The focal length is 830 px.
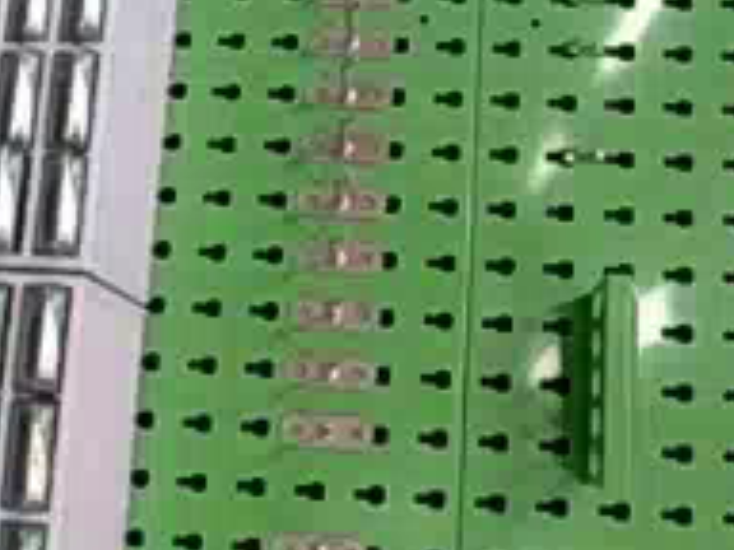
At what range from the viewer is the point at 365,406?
2.252ft

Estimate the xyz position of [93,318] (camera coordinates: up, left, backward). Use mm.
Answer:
(-32, 195, -577)

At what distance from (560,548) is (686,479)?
0.116 m

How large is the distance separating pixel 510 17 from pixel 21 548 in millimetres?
589

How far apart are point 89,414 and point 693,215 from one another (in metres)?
0.514

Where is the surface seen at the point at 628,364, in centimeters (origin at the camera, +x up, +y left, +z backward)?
(-6.7, -19.3, -62.1)

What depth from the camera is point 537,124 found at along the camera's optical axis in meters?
0.734

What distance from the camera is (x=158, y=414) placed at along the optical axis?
68.7 centimetres

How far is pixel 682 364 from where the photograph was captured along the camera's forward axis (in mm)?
690

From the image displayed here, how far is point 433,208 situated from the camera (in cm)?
74.0

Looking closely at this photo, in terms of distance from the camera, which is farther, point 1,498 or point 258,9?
point 258,9

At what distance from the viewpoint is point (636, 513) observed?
0.665m

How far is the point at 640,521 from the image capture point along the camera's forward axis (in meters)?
0.663

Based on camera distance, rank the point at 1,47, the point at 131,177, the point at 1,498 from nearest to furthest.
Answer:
1. the point at 1,498
2. the point at 1,47
3. the point at 131,177

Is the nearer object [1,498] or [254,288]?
[1,498]

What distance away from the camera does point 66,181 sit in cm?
56.7

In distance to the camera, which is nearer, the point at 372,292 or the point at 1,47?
the point at 1,47

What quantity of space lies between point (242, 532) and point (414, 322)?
0.741 ft

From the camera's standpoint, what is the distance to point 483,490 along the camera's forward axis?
67.0 centimetres

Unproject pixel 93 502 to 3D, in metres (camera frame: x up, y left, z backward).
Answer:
(-0.167, 0.201, -0.586)

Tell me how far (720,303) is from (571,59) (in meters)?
0.246

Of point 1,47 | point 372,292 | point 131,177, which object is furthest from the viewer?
point 372,292

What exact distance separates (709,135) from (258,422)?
45.7 cm
